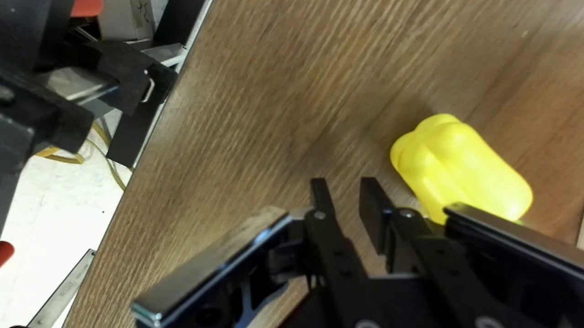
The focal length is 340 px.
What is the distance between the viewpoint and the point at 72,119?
0.114m

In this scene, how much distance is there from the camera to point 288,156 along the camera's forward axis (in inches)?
7.47

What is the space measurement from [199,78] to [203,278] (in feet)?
0.365

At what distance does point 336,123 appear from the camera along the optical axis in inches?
7.25

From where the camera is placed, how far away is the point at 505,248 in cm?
10.7

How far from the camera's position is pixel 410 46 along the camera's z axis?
170mm

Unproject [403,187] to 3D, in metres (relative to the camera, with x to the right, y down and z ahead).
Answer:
(0.067, 0.014, 0.202)

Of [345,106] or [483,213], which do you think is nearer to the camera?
[483,213]

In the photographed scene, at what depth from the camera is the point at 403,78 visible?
0.579ft

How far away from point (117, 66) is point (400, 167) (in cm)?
15.4

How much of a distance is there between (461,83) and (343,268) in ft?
0.452

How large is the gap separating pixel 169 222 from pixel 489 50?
7.92 inches

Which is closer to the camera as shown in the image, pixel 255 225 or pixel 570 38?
pixel 255 225

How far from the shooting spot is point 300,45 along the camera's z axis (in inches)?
6.59

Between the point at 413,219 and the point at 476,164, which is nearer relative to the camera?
the point at 413,219

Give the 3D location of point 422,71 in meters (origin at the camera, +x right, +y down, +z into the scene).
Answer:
(0.068, -0.049, 0.176)

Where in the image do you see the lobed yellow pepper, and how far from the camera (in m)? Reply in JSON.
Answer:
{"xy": [459, 166], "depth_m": 0.155}

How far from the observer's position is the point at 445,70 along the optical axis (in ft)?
0.578
